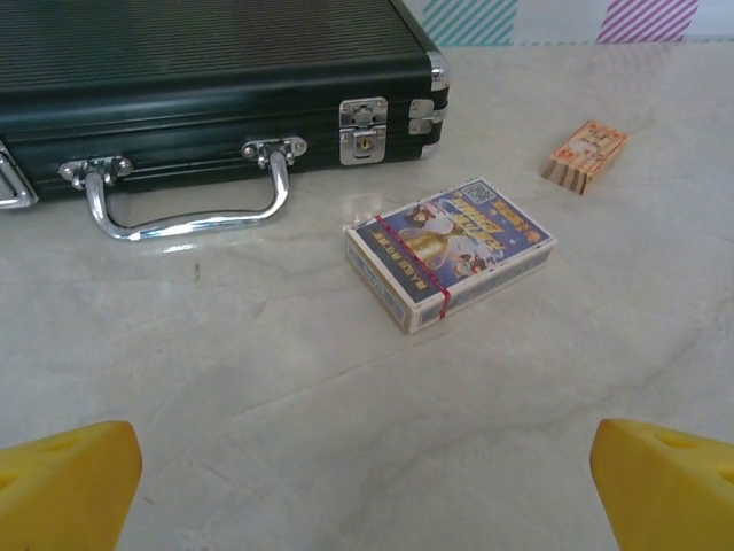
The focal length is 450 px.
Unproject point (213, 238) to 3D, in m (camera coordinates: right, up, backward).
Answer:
(-0.079, 0.021, -0.244)

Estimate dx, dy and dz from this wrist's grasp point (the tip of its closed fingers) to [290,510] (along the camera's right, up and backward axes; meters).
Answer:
(-0.025, -0.047, -0.065)

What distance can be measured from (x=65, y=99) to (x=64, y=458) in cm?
20.9

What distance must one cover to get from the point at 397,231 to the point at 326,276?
0.138 ft

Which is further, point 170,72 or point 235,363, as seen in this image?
point 170,72

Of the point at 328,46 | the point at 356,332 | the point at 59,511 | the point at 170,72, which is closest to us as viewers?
the point at 59,511

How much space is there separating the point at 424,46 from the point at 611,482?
0.235m

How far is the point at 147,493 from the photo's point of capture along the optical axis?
16.1 cm

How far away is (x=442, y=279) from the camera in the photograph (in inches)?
8.03

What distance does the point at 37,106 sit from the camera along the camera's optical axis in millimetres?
216

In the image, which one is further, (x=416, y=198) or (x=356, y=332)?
(x=416, y=198)

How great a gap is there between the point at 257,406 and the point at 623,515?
13.5cm

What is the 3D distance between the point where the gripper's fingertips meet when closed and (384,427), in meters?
0.089

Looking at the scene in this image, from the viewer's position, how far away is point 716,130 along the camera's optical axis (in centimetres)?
32.0

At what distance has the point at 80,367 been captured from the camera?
193mm

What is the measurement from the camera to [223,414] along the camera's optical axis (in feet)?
0.592

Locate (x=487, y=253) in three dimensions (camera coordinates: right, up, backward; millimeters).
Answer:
(61, 11, -215)

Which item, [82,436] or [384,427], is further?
[384,427]

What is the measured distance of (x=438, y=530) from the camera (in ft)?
0.506

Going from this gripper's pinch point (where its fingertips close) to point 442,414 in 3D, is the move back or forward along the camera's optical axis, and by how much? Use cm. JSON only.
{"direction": "forward", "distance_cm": 8.9}

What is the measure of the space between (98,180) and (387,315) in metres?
0.166

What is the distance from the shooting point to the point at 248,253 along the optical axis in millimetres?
237

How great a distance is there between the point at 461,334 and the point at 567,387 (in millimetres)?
49

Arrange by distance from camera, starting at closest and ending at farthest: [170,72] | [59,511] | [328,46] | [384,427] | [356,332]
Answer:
1. [59,511]
2. [384,427]
3. [356,332]
4. [170,72]
5. [328,46]

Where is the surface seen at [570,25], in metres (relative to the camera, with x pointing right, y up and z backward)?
(0.200, 0.239, -0.424)

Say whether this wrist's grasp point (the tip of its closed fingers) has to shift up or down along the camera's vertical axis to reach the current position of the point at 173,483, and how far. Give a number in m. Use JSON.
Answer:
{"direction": "down", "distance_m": 0.040}

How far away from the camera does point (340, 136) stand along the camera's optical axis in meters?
0.254
